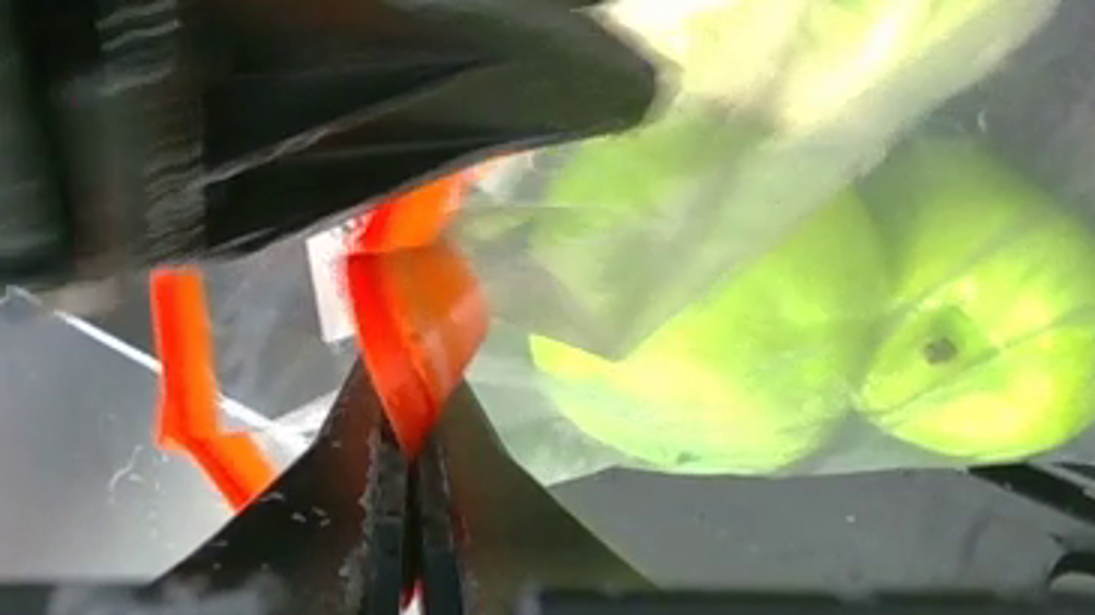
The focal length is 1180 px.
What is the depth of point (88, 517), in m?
0.650
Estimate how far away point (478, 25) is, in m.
0.147
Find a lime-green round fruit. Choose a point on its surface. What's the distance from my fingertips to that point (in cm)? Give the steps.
Where the fingertips would meet: pixel (412, 370), depth ≈ 14.9 cm
Lime-green round fruit: pixel (1018, 337), depth ≈ 26.1 cm
Forward = object depth - fingertip depth = 26.1 - 14.9 = 11.2 cm
Right of the fingertips ≈ 13.4 cm
Down from the fingertips ≈ 0.8 cm
Distance = √(forward² + right² + down²) = √(11.2² + 13.4² + 0.8²) = 17.5 cm
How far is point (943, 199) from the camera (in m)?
0.260
